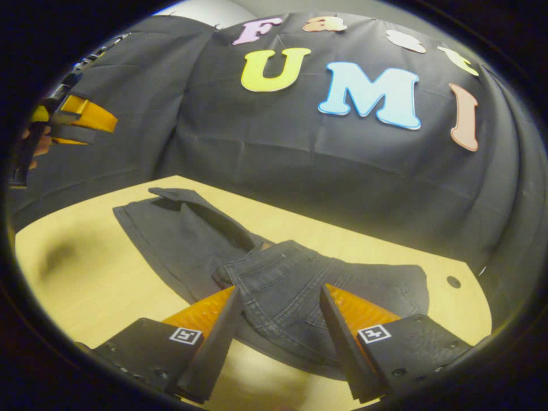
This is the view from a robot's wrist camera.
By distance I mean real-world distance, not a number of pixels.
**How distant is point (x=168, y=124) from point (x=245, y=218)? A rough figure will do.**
95 centimeters

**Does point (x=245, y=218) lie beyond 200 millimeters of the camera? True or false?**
True

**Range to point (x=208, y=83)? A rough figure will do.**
73 centimeters

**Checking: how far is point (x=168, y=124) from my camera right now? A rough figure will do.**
87 centimeters

